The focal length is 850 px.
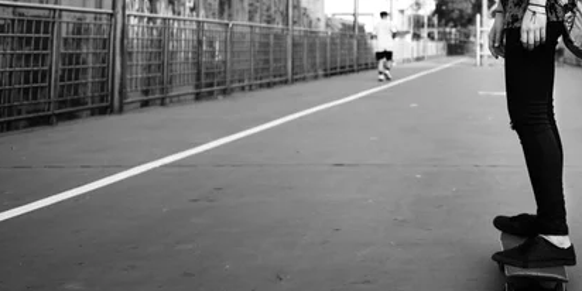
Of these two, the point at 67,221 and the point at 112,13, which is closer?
the point at 67,221

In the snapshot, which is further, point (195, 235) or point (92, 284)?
point (195, 235)

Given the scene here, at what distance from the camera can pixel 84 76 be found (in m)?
10.8

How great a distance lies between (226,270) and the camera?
3519mm

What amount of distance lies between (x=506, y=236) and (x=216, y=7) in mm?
13633

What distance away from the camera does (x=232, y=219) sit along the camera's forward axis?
456 centimetres

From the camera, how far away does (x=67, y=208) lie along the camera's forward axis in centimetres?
491

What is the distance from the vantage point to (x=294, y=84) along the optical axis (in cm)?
2131

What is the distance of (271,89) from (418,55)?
1871 inches

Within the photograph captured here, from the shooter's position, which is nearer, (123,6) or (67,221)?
(67,221)

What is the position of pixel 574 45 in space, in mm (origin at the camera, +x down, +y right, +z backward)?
(-357, 1016, -3034)

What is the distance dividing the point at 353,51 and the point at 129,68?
20.1 m

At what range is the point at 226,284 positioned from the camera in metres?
3.31

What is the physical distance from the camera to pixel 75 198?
523 centimetres

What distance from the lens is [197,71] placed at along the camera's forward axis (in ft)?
48.0

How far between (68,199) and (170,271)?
1.88 m

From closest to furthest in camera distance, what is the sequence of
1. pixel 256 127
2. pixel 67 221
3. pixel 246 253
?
pixel 246 253
pixel 67 221
pixel 256 127

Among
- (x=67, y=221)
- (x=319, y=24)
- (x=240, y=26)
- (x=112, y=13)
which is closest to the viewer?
(x=67, y=221)

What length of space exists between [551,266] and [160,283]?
1.47 metres

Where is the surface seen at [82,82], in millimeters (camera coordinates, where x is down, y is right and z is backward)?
(-792, -2620, -10771)

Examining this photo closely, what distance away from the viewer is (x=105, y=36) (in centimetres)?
1137

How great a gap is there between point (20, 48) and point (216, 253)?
6.15m

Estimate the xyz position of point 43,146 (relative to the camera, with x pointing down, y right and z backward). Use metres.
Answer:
(0.01, -2.30, -7.96)
